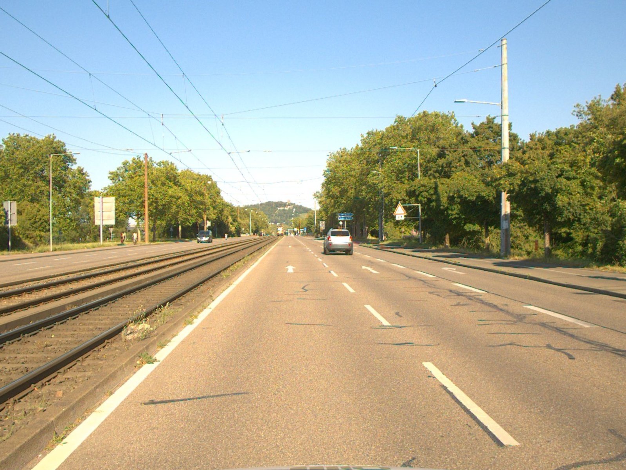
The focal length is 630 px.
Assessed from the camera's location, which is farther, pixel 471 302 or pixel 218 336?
pixel 471 302

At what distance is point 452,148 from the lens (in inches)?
2826

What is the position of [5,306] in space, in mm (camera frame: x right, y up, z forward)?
(-7159, -1582, 14636)

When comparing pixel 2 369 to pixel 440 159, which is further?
pixel 440 159

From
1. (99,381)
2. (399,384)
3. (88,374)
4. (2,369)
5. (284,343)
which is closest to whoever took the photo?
(99,381)

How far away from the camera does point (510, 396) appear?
6.01 m

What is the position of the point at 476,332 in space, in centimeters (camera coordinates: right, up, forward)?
(252, -143, 980)

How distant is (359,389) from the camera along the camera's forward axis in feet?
20.6

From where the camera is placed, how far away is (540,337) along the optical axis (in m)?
9.45

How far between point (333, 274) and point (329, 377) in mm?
16409

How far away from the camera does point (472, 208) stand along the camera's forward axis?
38.5 meters

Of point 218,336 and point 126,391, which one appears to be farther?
point 218,336

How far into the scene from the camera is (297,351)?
8.14 m

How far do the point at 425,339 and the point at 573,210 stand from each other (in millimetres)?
21560

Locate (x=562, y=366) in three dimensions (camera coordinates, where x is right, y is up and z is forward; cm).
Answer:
(288, -145, 733)

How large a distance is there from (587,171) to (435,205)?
60.6ft

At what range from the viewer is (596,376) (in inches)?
269

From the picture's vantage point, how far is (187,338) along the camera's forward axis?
9.01 metres

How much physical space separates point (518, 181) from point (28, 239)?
54.4 metres

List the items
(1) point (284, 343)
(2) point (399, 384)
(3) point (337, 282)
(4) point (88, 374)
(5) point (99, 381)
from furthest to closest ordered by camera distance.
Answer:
(3) point (337, 282) > (1) point (284, 343) > (4) point (88, 374) > (2) point (399, 384) > (5) point (99, 381)

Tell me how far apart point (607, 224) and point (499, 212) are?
8.90m

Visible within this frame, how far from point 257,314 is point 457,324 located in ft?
11.9

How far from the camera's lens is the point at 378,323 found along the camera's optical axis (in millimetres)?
10739
